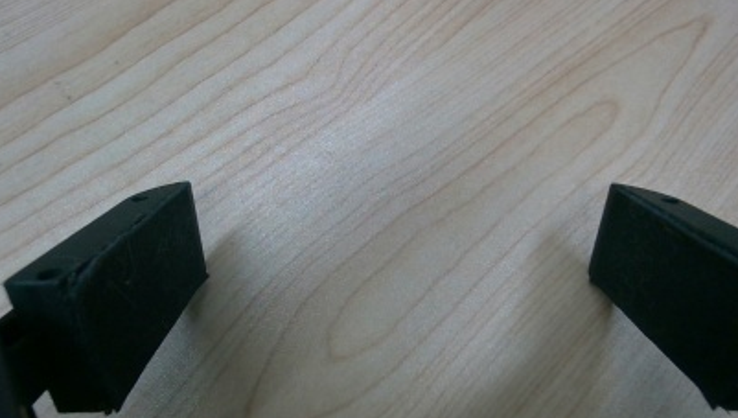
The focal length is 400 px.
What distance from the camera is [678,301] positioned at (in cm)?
6.4

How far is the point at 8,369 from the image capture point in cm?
4.5

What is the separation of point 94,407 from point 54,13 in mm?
129

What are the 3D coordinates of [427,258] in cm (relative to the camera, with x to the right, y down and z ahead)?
(1.4, 1.2, 9.7)

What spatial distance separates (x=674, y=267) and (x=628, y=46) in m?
0.088

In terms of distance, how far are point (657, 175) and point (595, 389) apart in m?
0.059

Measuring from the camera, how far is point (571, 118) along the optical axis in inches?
4.42

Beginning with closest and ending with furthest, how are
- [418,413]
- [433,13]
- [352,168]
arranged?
[418,413]
[352,168]
[433,13]

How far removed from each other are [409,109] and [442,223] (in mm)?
35

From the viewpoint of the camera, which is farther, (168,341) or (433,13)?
(433,13)

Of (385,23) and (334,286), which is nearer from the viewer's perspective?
(334,286)

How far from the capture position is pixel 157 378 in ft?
0.283

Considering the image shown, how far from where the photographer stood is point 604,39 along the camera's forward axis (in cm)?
12.3

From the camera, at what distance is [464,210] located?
0.333 ft

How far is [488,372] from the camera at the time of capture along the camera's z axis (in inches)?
3.42

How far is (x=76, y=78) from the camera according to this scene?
116 mm

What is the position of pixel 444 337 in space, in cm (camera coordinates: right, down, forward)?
(1.7, 2.9, 9.0)

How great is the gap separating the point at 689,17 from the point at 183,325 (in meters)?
0.174

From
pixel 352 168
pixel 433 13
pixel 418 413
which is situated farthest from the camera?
pixel 433 13

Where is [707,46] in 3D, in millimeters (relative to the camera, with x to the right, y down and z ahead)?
(105, -50, 123)

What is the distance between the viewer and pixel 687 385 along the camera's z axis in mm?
86

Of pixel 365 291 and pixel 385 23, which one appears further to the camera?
pixel 385 23

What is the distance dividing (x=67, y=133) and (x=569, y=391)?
0.142 m
